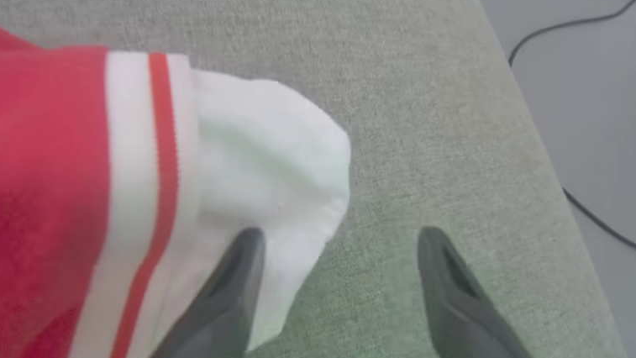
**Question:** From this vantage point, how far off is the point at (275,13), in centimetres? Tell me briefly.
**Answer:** From where the picture was taken, the point at (275,13) is about 19.9 cm away.

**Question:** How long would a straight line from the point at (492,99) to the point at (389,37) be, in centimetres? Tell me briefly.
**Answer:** The real-world distance between the point at (492,99) and the point at (389,37) is approximately 6.2 cm.

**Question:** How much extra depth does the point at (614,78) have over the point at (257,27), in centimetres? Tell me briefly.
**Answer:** The range offset of the point at (614,78) beyond the point at (257,27) is 51.6 cm.

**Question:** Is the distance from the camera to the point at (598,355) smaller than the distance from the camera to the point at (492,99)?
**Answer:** Yes.

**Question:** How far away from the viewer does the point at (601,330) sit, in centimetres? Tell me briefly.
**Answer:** The depth of the point at (601,330) is 18.1 cm.

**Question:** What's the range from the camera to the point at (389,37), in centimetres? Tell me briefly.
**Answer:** Looking through the camera, the point at (389,37) is about 20.9 cm away.

